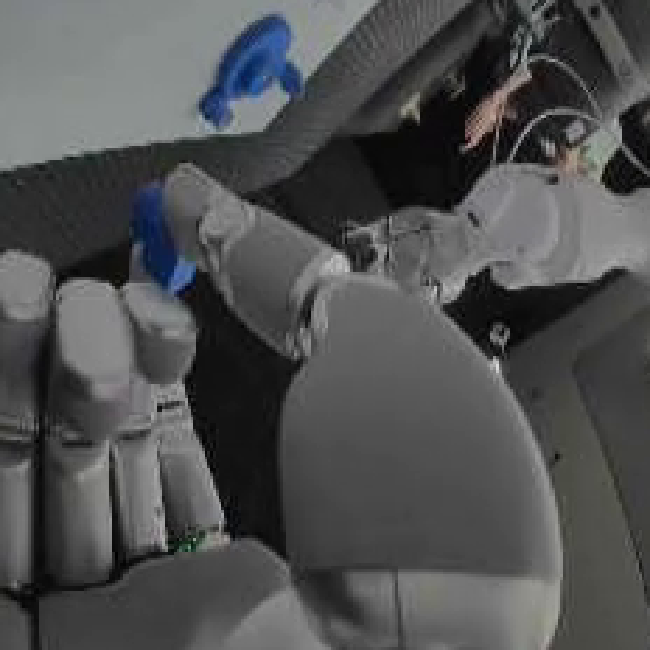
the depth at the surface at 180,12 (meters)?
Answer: It's about 0.15 m away.
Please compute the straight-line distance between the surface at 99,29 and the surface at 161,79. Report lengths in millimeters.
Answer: About 66 mm, straight-line.
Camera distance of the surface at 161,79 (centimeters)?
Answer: It's 18 cm away.
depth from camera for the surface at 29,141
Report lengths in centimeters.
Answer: The depth is 13 cm.
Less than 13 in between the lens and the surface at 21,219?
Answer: Yes
